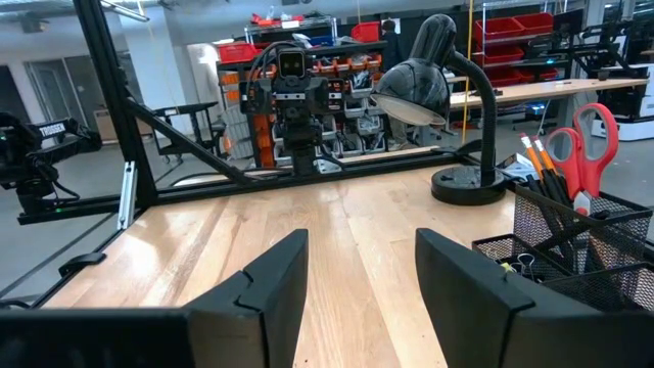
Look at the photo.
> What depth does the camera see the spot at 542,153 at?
~36.8 centimeters
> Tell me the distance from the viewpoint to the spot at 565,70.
~382.3 centimeters
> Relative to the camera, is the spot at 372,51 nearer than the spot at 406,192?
No
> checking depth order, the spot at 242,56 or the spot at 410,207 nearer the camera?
The spot at 410,207
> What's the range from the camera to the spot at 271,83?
~58.2 centimeters
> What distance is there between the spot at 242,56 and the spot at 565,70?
~368.8 centimeters
